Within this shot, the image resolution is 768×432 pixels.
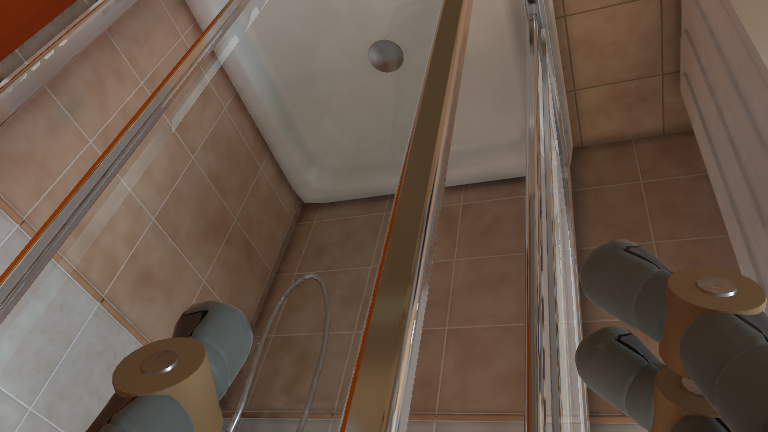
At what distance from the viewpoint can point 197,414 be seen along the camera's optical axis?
3.81 inches

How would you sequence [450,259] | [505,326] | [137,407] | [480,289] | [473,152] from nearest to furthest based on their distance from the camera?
[137,407] → [505,326] → [480,289] → [450,259] → [473,152]

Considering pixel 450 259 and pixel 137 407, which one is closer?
pixel 137 407

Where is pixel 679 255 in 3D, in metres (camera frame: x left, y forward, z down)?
(-0.618, 1.200, 0.083)

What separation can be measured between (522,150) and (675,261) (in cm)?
47.0

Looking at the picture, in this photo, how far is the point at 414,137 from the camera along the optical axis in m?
0.428

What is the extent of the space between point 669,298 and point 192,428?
0.079 m

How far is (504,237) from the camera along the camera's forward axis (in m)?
1.399

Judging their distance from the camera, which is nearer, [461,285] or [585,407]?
[585,407]

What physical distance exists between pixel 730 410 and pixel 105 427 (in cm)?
8.6

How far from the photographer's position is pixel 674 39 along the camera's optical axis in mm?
1302

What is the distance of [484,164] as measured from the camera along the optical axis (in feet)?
5.009

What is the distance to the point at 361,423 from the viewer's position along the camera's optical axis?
270mm

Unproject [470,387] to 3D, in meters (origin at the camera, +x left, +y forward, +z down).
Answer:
(-0.172, 1.138, 0.340)

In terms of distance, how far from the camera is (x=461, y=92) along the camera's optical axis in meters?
1.442

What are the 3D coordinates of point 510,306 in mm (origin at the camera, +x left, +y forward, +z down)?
(-275, 1247, 197)

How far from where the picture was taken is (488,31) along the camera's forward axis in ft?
4.317

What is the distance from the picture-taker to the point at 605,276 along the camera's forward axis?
10.1 cm

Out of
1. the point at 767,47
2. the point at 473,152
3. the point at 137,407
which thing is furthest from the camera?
the point at 473,152

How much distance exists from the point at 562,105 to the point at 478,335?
1.890 ft

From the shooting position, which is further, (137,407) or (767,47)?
(767,47)

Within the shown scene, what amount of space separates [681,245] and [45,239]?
46.19 inches

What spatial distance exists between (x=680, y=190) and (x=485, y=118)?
49.1cm
